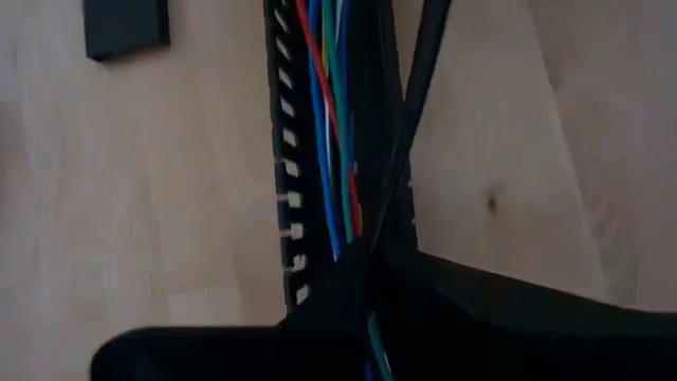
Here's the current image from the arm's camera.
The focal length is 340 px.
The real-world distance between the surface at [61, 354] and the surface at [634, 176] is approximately 0.309 m.
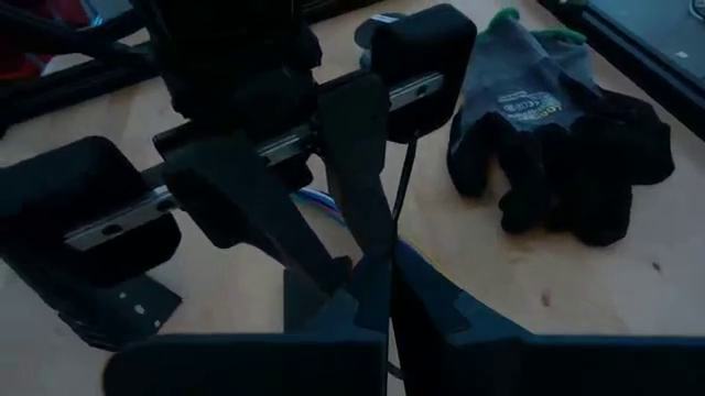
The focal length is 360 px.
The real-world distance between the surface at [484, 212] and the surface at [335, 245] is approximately 0.121 m.
